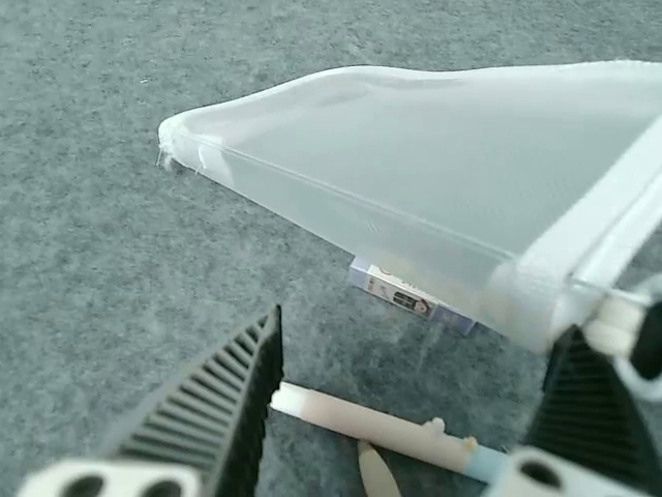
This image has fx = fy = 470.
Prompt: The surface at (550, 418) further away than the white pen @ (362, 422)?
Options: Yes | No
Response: No

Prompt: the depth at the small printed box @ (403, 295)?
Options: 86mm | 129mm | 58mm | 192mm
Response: 192mm

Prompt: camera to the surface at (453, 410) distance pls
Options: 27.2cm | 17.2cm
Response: 17.2cm

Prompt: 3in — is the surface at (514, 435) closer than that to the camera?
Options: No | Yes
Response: No

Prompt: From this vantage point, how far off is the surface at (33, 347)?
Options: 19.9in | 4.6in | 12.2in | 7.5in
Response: 7.5in

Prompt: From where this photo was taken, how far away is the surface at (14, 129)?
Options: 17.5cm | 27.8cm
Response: 27.8cm

